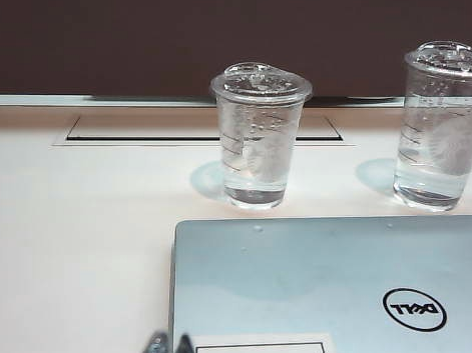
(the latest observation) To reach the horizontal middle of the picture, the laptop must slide left.
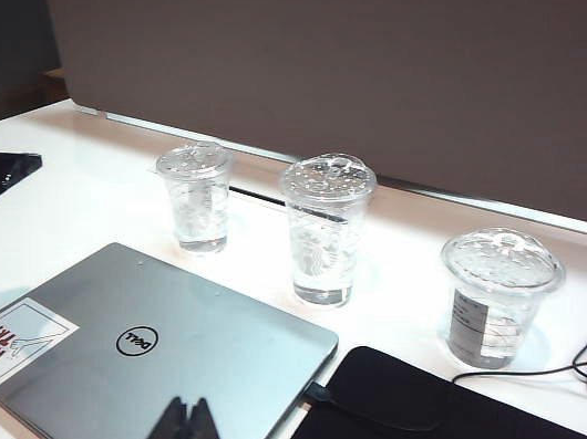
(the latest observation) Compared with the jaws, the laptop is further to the left in the image.
